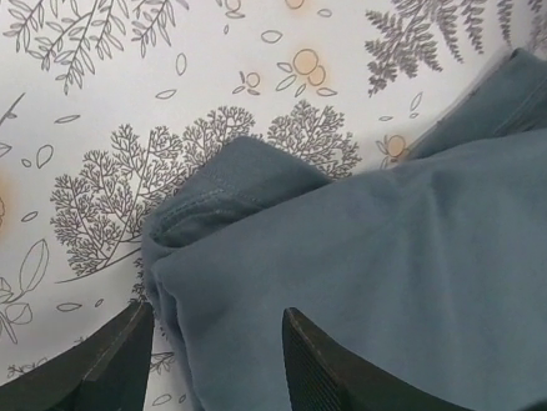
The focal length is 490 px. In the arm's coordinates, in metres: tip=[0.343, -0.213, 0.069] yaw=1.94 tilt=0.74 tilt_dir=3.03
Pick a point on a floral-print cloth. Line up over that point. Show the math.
Floral-print cloth: at (23, 99)
Spot straight below the gripper: (184, 291)
Error right in the image ≈ -0.048 m
Error up in the image ≈ 0.065 m
Image right, in the arm's axes = (cos(yaw), sin(yaw)) = (cos(1.94), sin(1.94)) = (-0.361, 0.933)
Image up, in the arm's axes = (-sin(yaw), cos(yaw)) = (-0.933, -0.361)
Move = error right × image right + error up × image up = -0.048 × (-0.361, 0.933) + 0.065 × (-0.933, -0.361) = (-0.043, -0.068) m
New position = tip + move = (0.343, -0.213) + (-0.043, -0.068) = (0.300, -0.281) m
Length of the move = √((-0.043)² + (-0.068)²) = 0.080 m
Lined up before the move (within 0.02 m)? 0.080 ≥ 0.02, so no
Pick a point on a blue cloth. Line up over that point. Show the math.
Blue cloth: at (461, 265)
Spot straight below the gripper: (184, 291)
Error right in the image ≈ 0.125 m
Error up in the image ≈ -0.001 m
Image right, in the arm's axes = (cos(yaw), sin(yaw)) = (cos(1.94), sin(1.94)) = (-0.361, 0.933)
Image up, in the arm's axes = (-sin(yaw), cos(yaw)) = (-0.933, -0.361)
Move = error right × image right + error up × image up = 0.125 × (-0.361, 0.933) + (-0.001) × (-0.933, -0.361) = (-0.044, 0.117) m
New position = tip + move = (0.343, -0.213) + (-0.044, 0.117) = (0.299, -0.096) m
Length of the move = √((-0.044)² + 0.117²) = 0.125 m
Lined up before the move (within 0.02 m)? 0.125 ≥ 0.02, so no
